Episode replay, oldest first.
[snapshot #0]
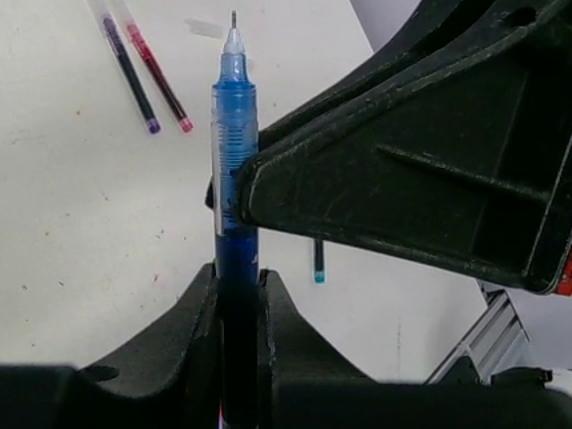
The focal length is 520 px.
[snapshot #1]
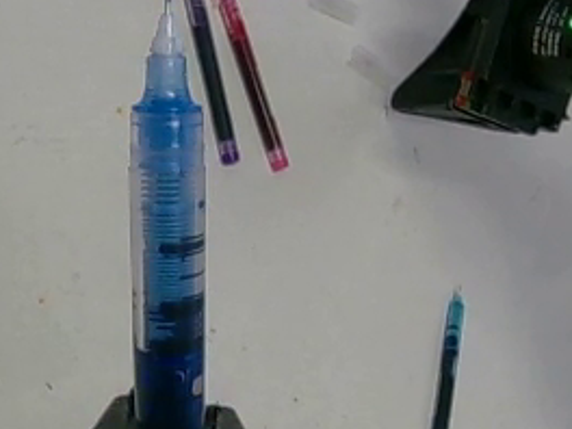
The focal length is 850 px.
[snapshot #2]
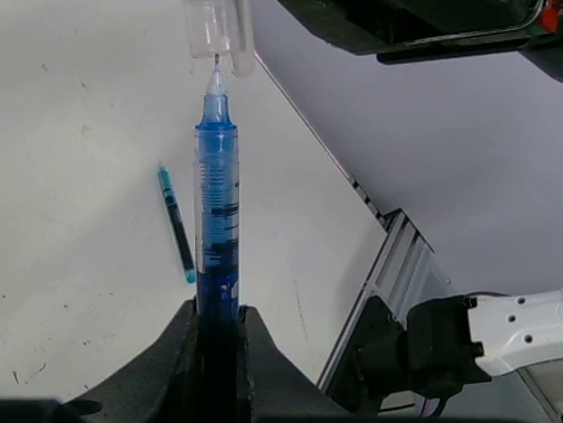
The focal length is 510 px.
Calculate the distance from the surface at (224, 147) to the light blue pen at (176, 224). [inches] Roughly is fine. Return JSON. {"answer_in": 15}
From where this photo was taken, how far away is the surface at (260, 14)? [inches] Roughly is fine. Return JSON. {"answer_in": 28}
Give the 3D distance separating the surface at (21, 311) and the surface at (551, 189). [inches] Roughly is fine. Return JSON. {"answer_in": 25}
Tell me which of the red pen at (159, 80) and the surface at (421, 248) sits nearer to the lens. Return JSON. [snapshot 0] {"answer": "surface at (421, 248)"}
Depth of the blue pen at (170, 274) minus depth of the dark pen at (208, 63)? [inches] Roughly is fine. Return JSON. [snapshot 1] {"answer_in": -14}
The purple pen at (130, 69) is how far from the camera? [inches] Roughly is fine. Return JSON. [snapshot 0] {"answer_in": 18}
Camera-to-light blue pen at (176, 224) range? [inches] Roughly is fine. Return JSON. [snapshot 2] {"answer_in": 19}
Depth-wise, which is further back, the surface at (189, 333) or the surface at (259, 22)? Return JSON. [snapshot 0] {"answer": "surface at (259, 22)"}
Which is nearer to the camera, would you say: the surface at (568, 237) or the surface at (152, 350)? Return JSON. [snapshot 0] {"answer": "surface at (152, 350)"}
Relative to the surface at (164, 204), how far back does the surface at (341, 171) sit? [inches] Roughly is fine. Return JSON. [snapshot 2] {"answer_in": 10}
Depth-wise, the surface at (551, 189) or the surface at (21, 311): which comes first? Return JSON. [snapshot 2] {"answer": "surface at (21, 311)"}
